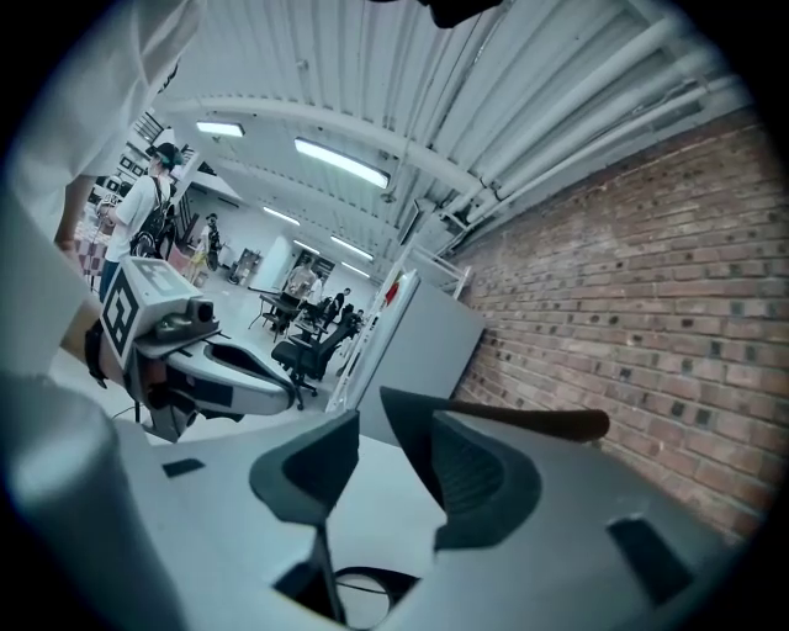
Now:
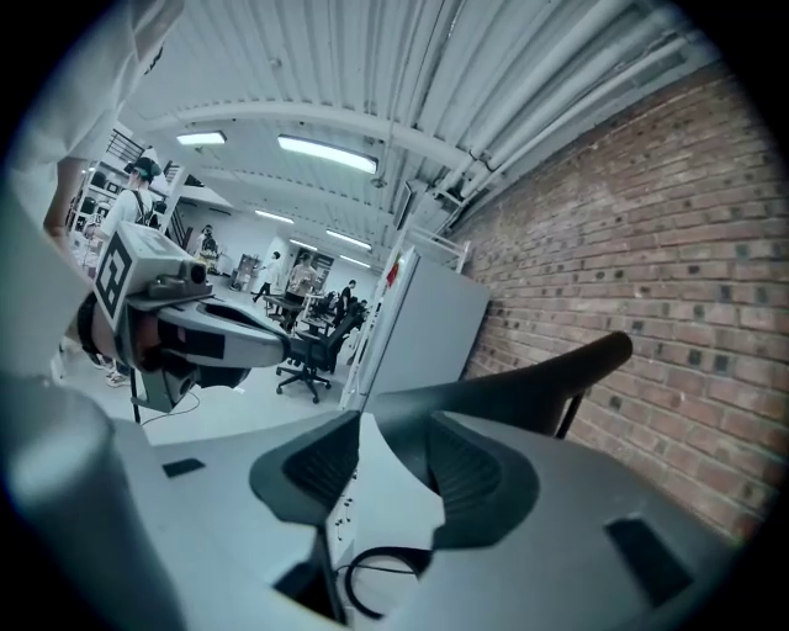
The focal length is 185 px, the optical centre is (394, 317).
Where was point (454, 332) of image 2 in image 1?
[446, 357]
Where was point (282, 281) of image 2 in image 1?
[281, 280]
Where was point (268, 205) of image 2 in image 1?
[276, 203]
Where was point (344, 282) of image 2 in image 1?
[341, 288]
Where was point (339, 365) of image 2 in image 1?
[328, 373]
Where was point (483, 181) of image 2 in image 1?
[490, 209]
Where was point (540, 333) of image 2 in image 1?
[530, 368]
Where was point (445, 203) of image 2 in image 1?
[450, 226]
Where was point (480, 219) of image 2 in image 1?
[482, 246]
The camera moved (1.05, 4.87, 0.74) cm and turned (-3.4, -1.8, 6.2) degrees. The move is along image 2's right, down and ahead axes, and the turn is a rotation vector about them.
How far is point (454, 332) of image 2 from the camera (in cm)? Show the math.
Same point in image 1: (446, 357)
Lens distortion: small
Corrected for the turn = (446, 357) rotated by (3.4, 1.8, -6.2) degrees = (455, 340)
Shift in y = 340 - 332 = 8 px, too small to triangulate
Estimated depth: about 103.2 cm
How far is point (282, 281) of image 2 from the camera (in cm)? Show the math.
Same point in image 1: (281, 280)
Lens distortion: too large to triangulate
Estimated depth: about 427.9 cm
